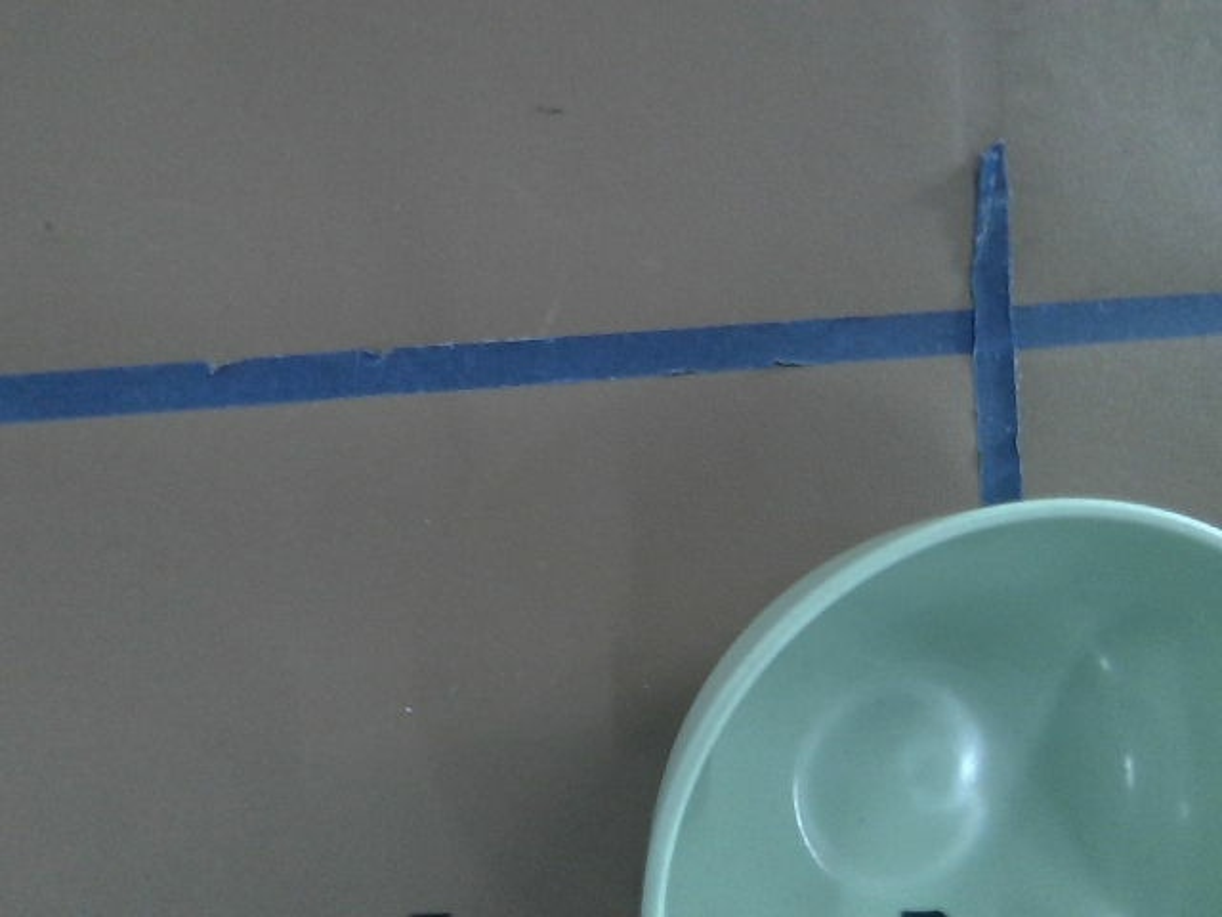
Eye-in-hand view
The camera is 18.4 cm above the table.
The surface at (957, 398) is 0.0 cm above the table.
